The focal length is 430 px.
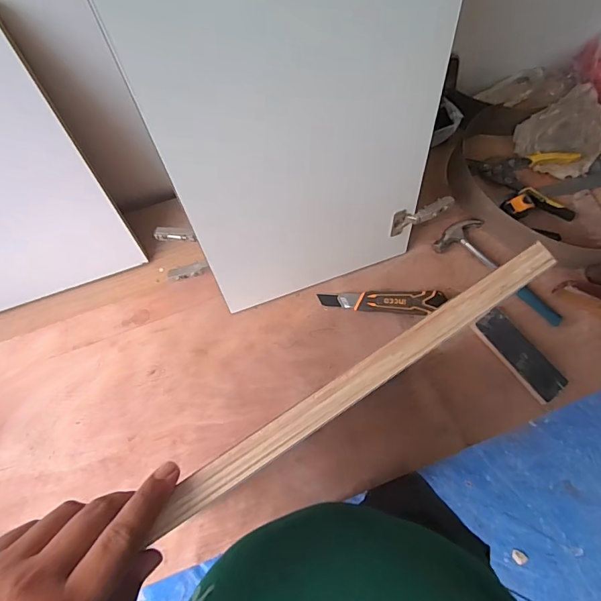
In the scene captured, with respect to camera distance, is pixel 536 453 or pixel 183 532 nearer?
pixel 183 532

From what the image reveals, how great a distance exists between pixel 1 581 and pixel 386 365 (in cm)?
23.8

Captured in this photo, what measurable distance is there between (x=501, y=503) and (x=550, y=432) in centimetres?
25.8

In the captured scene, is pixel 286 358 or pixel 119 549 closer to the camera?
pixel 119 549

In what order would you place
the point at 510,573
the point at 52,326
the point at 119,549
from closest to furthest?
the point at 119,549 < the point at 52,326 < the point at 510,573

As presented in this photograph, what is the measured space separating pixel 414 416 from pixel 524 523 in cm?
82.4

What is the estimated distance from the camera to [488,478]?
126.1 centimetres

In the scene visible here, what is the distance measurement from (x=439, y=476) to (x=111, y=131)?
120.4 cm

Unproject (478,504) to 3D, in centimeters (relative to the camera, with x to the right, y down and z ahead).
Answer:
(51.8, 59.2, 124.3)

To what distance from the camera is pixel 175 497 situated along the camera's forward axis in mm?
259

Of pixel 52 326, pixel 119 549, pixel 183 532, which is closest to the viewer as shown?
pixel 119 549

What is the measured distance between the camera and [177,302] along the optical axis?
2.531ft

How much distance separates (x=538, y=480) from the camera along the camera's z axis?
125.7cm

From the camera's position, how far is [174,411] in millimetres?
718

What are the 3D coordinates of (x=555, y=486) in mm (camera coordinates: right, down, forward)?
(743, 543, 1248)

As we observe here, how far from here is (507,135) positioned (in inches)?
33.68

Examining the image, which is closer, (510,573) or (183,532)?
(183,532)

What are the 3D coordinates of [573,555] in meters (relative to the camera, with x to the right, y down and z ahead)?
(0.774, 0.723, 1.211)

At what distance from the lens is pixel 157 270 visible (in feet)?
2.58

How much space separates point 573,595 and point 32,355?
1483 millimetres

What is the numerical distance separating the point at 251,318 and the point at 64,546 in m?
0.54

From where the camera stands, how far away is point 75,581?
0.697 feet

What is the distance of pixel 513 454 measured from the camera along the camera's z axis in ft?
4.19
